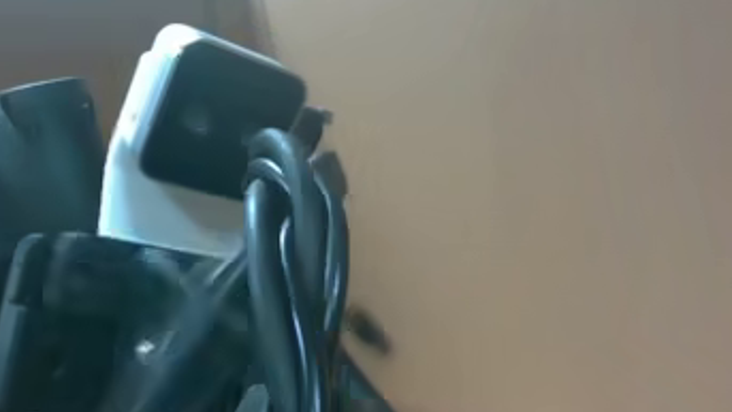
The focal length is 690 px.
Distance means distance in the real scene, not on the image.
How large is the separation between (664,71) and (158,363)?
0.610m

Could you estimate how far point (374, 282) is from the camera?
3.570 ft

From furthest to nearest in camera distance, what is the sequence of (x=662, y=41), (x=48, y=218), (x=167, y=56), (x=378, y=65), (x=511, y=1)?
(x=378, y=65), (x=511, y=1), (x=662, y=41), (x=48, y=218), (x=167, y=56)

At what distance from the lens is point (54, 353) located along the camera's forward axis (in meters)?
0.182

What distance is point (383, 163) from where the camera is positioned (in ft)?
3.285

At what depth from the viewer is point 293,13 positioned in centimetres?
107.7

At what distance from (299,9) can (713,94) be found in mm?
628

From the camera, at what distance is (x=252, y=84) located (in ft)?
0.666

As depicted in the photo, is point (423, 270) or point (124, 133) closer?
point (124, 133)

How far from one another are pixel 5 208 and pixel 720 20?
1.927 ft

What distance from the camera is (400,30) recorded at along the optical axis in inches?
35.64

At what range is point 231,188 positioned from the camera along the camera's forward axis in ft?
0.684

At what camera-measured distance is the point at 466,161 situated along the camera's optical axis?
875 millimetres

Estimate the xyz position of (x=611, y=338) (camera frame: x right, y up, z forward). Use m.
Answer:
(0.264, -0.142, 0.782)

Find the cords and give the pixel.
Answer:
(289, 317)

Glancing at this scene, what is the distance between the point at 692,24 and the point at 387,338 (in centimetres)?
65.3

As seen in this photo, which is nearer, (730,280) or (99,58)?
(730,280)

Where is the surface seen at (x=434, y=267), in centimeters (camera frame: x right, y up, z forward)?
(9.2, -8.4, 97.3)
